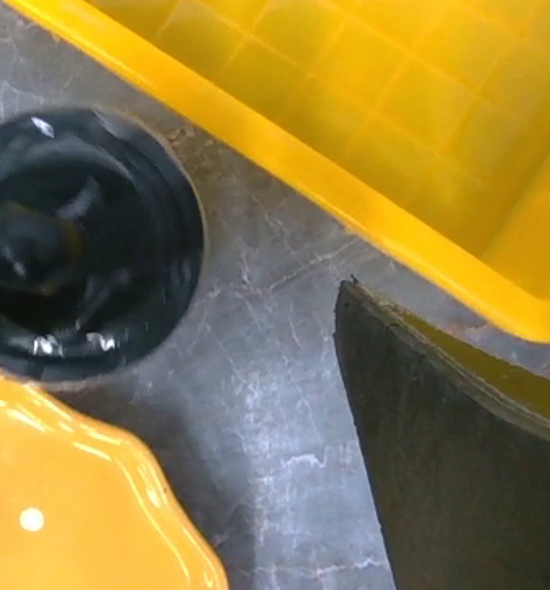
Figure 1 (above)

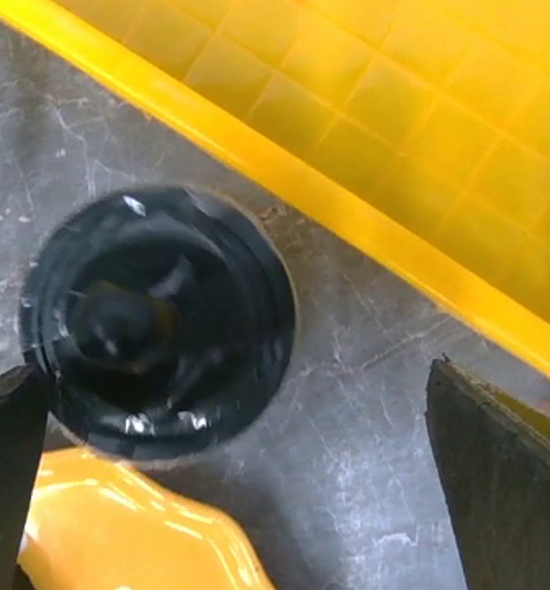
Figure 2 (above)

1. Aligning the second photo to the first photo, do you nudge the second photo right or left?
Left.
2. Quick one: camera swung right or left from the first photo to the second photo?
Left.
